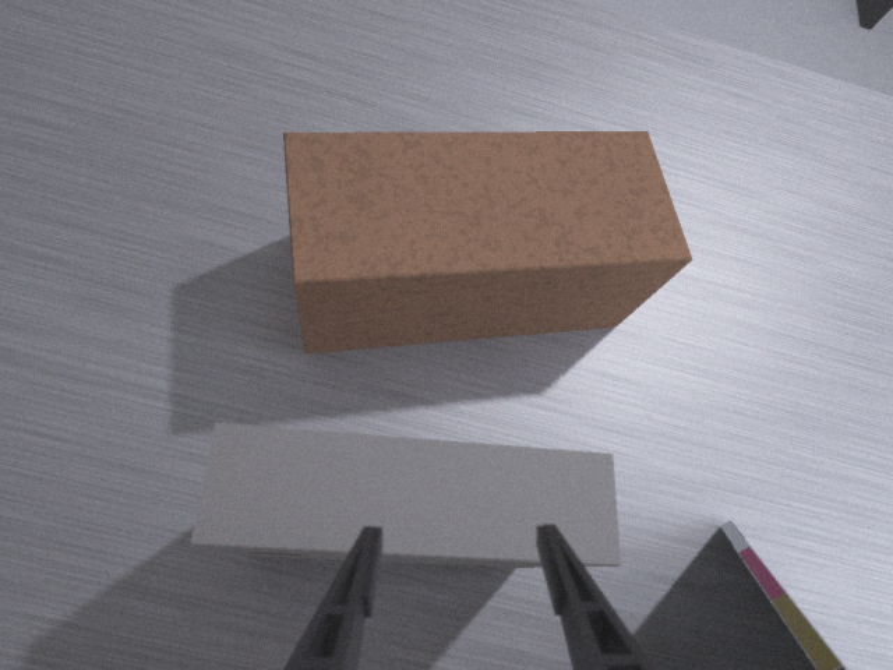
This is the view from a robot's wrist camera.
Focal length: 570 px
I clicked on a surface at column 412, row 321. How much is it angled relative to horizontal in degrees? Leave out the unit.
90
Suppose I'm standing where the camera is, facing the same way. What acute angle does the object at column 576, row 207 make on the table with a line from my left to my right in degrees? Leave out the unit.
9
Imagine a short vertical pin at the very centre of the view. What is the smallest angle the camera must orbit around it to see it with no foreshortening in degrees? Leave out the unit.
66
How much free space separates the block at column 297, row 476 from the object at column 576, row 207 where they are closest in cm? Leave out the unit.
5.9
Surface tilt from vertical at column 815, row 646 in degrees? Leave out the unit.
0
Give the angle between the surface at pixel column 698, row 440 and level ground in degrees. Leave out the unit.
0
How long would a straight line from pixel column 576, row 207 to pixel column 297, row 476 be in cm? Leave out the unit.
16.0
